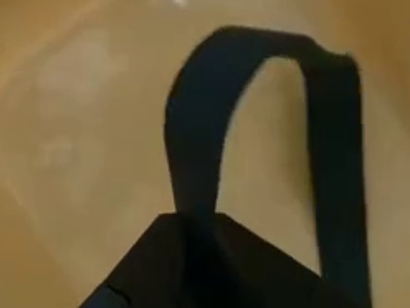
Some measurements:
Operator: how far away is the spot at <28, 70> from the camera in this shot
In centimeters, please.
Robot: It's roughly 15.7 cm from the lens.
Operator: how far away is the spot at <154, 234> from the camera in this shot
In centimeters, please.
Robot: It's roughly 9.4 cm from the lens.
Operator: how far away is the spot at <405, 112> from the camera in this shot
In centimeters, please.
Robot: It's roughly 17.4 cm from the lens.
